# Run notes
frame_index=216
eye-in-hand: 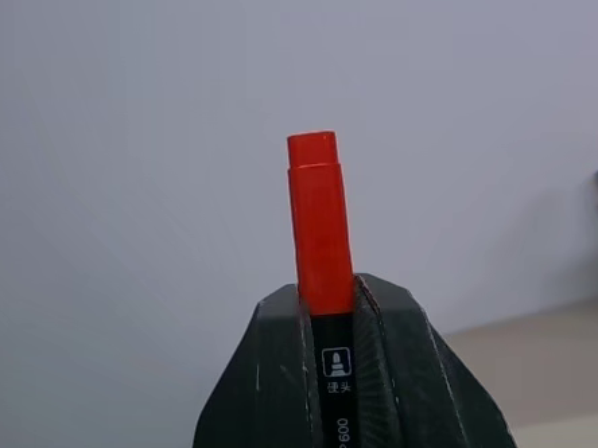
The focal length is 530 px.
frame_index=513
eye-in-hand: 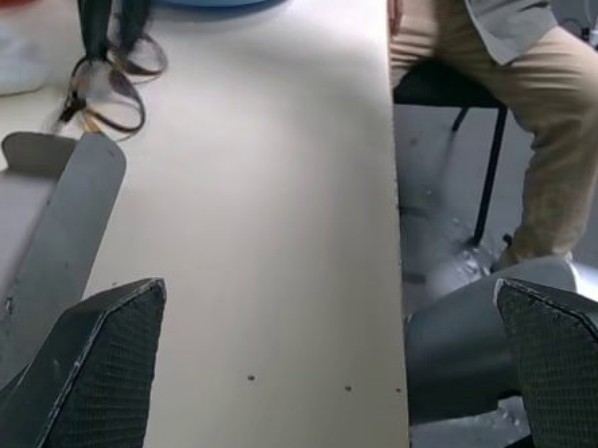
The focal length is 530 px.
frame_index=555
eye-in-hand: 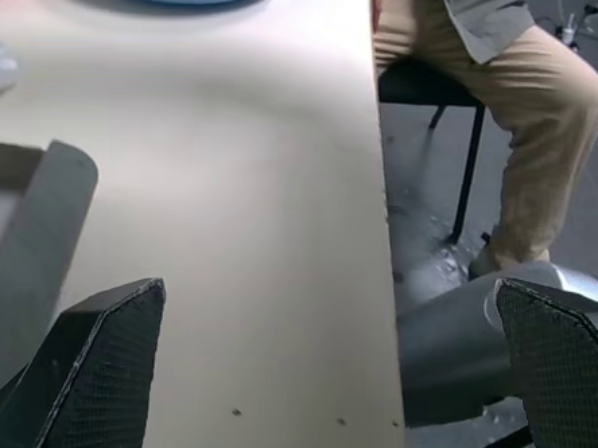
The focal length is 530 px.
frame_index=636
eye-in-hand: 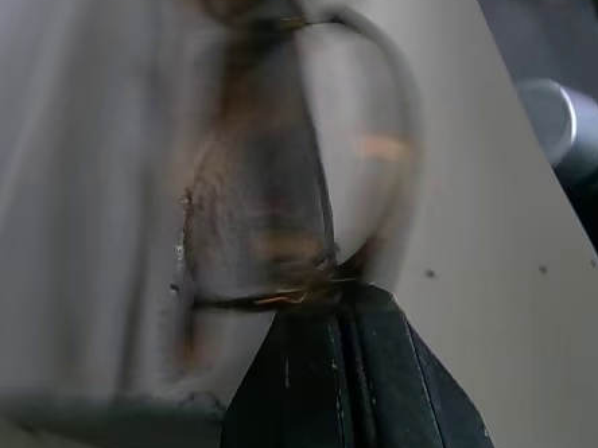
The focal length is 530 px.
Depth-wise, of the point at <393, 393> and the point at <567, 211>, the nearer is the point at <393, 393>.
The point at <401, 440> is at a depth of 6.0 cm.
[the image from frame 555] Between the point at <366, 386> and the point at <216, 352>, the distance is 5.7 cm.
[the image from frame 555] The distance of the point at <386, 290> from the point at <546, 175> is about 101.3 cm.
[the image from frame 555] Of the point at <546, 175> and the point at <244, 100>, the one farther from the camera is the point at <546, 175>.
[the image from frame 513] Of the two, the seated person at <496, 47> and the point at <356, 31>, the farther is the seated person at <496, 47>.
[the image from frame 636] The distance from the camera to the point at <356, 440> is 6.1 cm.
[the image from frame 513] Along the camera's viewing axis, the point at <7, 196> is 25.5 cm out.
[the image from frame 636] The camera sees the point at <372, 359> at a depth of 6.9 cm.
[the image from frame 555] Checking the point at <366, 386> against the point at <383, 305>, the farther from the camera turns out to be the point at <383, 305>.
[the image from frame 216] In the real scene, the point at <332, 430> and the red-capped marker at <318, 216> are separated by 3.7 cm, point to point.
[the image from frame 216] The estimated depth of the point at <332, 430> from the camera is 8.0 cm.
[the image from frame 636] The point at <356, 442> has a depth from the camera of 6.1 cm.
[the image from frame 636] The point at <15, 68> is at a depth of 13.5 cm.
